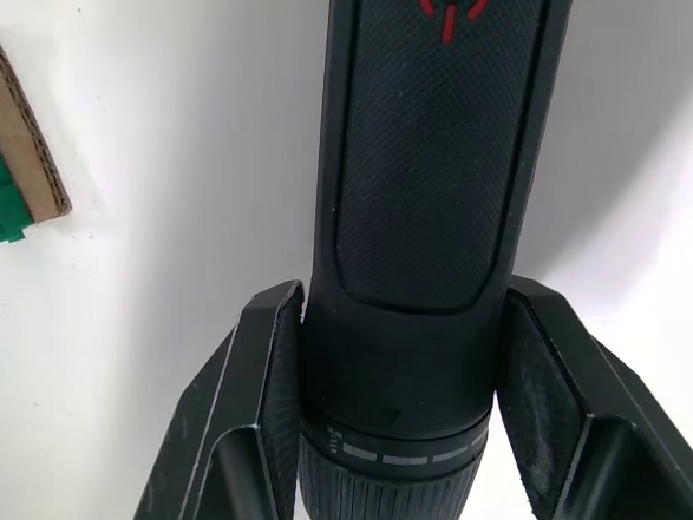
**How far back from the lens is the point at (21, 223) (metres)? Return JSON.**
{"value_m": 0.112}

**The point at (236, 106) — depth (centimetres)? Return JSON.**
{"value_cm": 9.2}

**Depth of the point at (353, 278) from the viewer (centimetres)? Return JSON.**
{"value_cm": 7.3}

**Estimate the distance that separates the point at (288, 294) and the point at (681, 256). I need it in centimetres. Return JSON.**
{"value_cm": 8.0}

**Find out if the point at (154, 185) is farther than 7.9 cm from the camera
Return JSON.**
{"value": true}

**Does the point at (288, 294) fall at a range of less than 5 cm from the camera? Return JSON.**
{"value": false}

